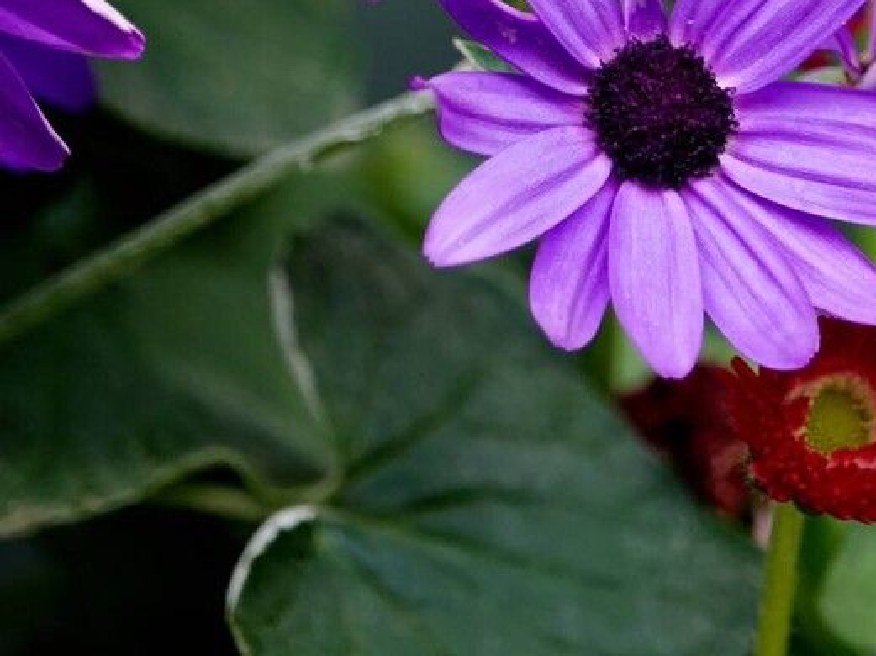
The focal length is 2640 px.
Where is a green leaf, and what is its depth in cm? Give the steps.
Pixel: (471, 485)
Edges: (279, 323), (744, 651)
Apparent span = sqrt((744 - 279)^2 + (651 - 323)^2) = 569 px
Real span ≈ 6.3 cm
Distance = focal length * real span / apparent span = 2640 * 6.3 / 569 = 29.2 cm
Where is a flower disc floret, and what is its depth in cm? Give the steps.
Pixel: (659, 113)
Edges: (617, 54), (705, 175)
Apparent span = sqrt((705 - 617)^2 + (175 - 54)^2) = 150 px
Real span ≈ 1.4 cm
Distance = focal length * real span / apparent span = 2640 * 1.4 / 150 = 24.6 cm
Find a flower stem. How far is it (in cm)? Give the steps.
Pixel: (779, 582)
Edges: (770, 655), (789, 503)
Apparent span = sqrt((789 - 770)^2 + (655 - 503)^2) = 153 px
Real span ≈ 1.4 cm
Distance = focal length * real span / apparent span = 2640 * 1.4 / 153 = 24.2 cm
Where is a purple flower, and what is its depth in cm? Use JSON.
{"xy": [688, 111], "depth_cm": 24.1}
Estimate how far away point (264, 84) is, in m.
0.354
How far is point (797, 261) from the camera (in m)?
0.227
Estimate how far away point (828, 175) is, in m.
0.232
